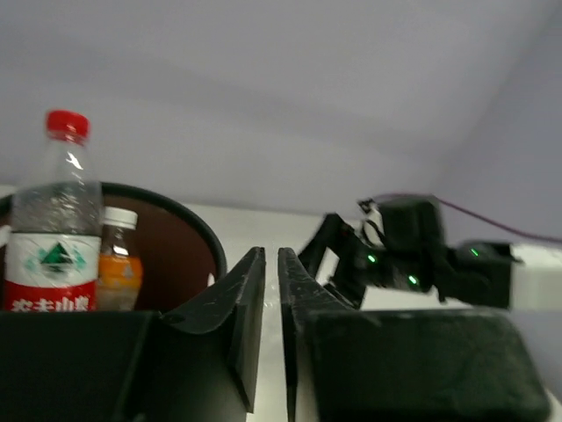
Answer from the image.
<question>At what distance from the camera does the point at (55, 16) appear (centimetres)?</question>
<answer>52.0</answer>
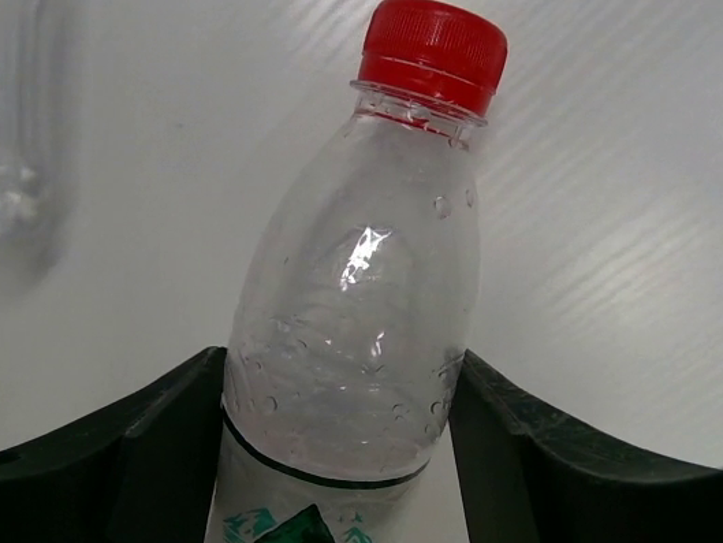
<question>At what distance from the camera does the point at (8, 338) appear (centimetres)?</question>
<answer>18.7</answer>
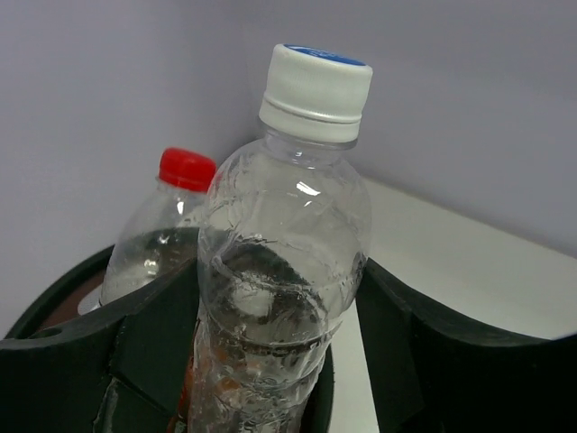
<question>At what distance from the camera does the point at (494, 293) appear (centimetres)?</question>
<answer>48.6</answer>
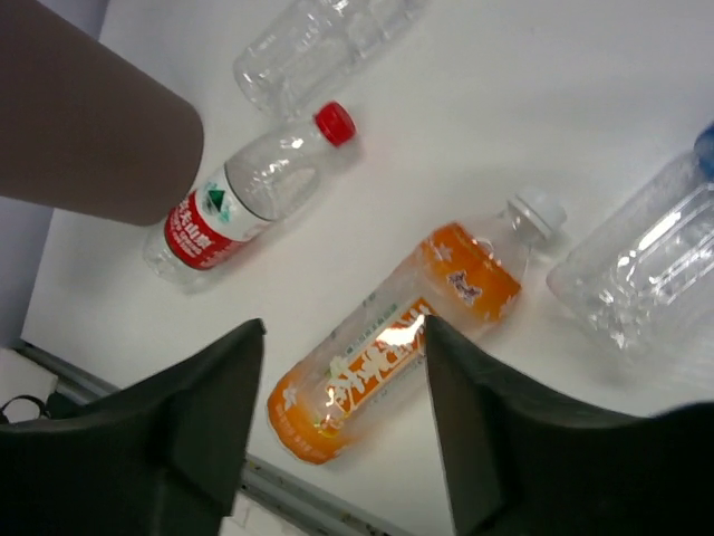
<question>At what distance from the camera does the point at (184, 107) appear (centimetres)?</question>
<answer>47.6</answer>
